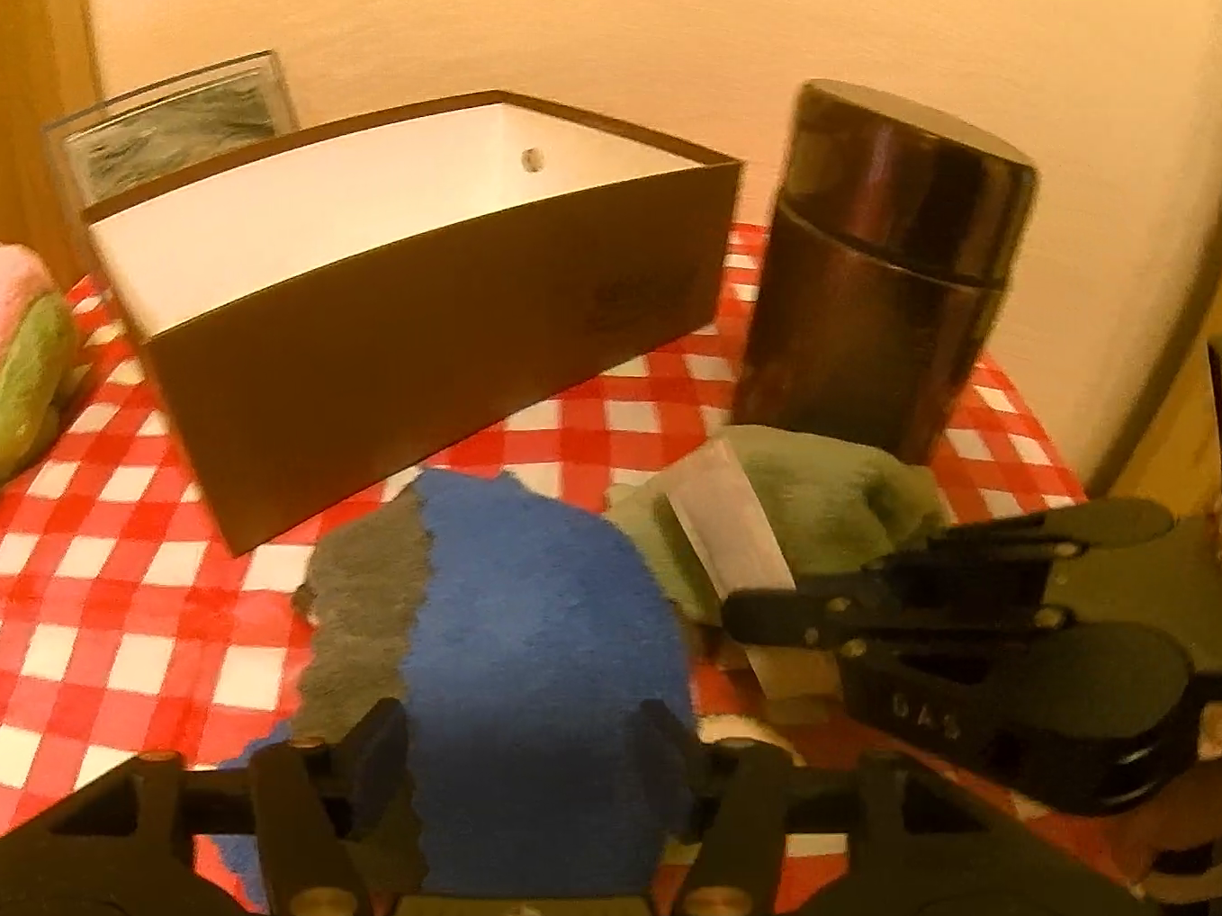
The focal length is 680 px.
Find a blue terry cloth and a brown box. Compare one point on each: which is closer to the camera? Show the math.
Blue terry cloth: pixel (543, 634), depth ~ 19.5 cm
Brown box: pixel (338, 301), depth ~ 23.8 cm
Depths: 19.5 < 23.8
Closer to the camera: blue terry cloth
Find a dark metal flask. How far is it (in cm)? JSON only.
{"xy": [903, 209], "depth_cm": 18.7}
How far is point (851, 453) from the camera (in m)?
0.204
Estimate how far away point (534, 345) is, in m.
0.324
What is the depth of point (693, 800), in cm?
9.6
